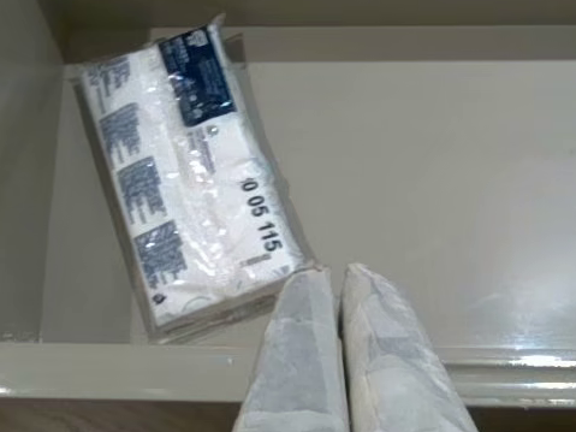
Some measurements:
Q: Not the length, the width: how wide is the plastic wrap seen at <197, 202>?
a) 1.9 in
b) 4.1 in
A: b
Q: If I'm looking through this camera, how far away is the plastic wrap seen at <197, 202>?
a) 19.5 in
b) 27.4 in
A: a
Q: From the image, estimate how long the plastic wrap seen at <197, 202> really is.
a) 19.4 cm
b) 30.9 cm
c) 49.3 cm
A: a
